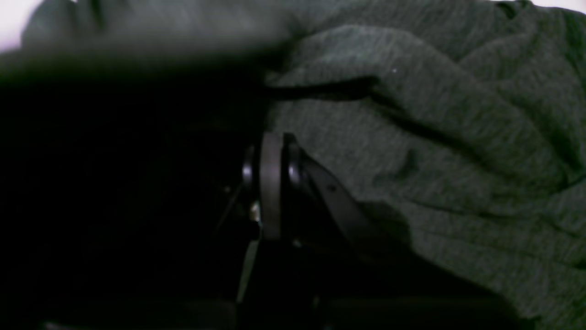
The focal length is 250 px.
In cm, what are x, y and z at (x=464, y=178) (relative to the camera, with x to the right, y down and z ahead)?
(7.0, 0.5, 10.0)

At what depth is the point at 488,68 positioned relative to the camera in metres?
0.098

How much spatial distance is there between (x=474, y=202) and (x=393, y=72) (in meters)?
0.062

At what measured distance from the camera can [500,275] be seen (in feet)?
0.341

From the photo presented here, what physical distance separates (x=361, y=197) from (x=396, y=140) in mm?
30

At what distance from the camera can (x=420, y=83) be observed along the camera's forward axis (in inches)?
3.77

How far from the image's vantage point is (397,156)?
4.37 inches

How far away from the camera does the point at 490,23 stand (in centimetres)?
10.2

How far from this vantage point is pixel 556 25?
0.099 meters

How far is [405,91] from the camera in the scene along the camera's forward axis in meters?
0.097

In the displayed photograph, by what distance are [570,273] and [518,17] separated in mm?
109

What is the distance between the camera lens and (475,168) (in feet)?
0.327

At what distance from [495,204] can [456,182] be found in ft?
0.060

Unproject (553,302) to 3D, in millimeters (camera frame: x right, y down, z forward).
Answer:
(111, 58, 104)

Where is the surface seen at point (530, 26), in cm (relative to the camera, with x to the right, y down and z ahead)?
(9.5, -5.5, 9.8)

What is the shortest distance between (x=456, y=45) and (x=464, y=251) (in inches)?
3.46

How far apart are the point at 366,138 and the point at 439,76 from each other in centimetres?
3.7

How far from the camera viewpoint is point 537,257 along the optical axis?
10.3cm
